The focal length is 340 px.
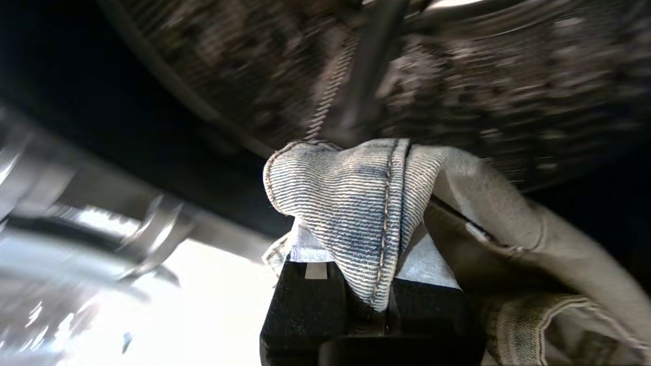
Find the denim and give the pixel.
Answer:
[354, 205]

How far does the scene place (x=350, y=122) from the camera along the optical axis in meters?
0.56

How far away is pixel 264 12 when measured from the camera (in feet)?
1.69

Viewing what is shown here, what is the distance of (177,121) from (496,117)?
41.0 centimetres

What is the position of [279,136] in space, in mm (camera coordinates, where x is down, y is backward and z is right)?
(-66, -478, -66)

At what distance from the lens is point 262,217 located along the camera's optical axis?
0.39 meters

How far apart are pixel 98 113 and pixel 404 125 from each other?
0.43 m

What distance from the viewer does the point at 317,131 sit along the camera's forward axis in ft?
1.75

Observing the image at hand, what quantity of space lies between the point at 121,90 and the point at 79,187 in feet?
0.35

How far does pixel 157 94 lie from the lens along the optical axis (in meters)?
0.35

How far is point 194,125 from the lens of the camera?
0.38 meters

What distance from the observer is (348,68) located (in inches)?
23.45

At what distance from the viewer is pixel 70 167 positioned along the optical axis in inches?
12.73

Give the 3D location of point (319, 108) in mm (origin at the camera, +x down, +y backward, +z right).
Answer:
(-121, -547, -10)
